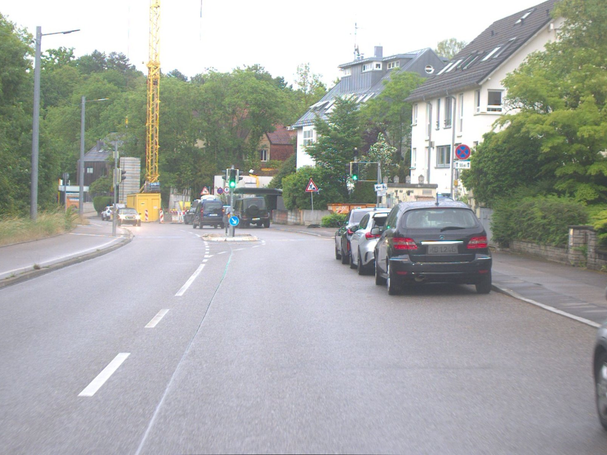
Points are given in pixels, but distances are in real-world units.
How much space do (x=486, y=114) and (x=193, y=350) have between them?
5805 centimetres

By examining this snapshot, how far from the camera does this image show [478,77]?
2863 inches

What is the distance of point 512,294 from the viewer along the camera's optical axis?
2240 cm

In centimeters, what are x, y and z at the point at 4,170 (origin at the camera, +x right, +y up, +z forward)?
(-1084, 204, 4694)

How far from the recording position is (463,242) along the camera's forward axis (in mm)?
21874

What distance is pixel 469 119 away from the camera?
7400 cm

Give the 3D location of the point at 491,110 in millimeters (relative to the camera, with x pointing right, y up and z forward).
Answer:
(10052, 6241, 69844)

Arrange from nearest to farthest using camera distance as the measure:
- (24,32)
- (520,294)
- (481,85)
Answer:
1. (520,294)
2. (481,85)
3. (24,32)

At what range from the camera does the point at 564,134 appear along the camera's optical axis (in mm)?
34489

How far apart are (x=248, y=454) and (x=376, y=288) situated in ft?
53.7

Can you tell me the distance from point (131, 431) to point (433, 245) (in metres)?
13.3

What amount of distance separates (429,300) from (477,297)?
48.9 inches

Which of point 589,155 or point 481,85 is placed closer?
point 589,155

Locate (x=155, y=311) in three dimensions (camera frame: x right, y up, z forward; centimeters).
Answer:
(-219, -124, 1922)

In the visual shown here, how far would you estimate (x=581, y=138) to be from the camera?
118 ft

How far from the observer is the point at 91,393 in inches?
427

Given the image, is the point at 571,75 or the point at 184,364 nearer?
the point at 184,364

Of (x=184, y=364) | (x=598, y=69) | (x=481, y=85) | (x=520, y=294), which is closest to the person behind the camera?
(x=184, y=364)

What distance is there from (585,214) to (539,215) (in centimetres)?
306

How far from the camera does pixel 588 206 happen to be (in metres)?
31.1

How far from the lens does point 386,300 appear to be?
20936 mm

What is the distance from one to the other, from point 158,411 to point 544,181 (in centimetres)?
2954

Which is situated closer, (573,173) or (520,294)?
(520,294)
